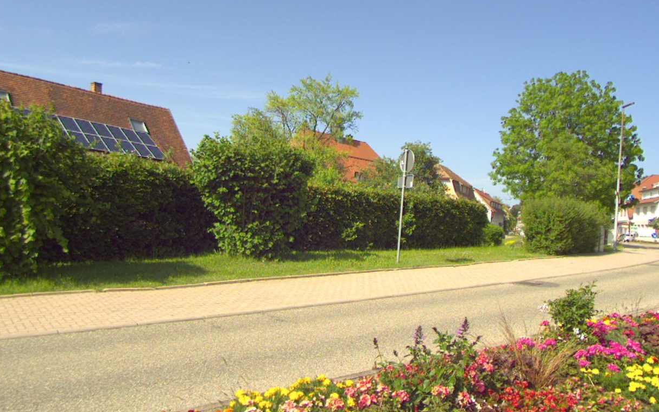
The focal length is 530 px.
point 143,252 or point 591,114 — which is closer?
point 143,252

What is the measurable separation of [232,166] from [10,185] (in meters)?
4.83

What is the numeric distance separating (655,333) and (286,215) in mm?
9180

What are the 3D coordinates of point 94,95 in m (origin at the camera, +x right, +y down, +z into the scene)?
(-15.27, -6.89, 33.90)

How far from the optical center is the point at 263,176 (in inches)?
495

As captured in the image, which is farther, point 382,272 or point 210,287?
point 382,272

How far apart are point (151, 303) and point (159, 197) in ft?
17.3

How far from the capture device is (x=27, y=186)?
28.0 feet

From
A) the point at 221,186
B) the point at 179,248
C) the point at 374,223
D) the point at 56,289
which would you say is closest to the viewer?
the point at 56,289

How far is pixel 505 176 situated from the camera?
117 ft

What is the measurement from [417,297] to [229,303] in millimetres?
3471

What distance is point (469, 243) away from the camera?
22.8 metres

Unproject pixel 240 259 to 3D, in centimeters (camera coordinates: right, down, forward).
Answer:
(-212, 121, 1255)

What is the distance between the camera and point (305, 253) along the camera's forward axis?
14.6 m

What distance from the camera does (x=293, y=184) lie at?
13.4 m

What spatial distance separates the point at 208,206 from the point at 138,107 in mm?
26367

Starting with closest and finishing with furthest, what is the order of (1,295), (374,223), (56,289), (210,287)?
(1,295), (56,289), (210,287), (374,223)

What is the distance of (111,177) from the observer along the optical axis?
39.4 ft

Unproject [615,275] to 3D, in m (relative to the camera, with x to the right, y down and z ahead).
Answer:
(7.52, 1.76, 14.61)

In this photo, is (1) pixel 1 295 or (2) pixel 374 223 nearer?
(1) pixel 1 295

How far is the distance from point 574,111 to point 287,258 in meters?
28.7

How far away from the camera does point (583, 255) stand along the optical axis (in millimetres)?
20663

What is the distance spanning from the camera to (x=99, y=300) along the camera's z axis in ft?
26.5
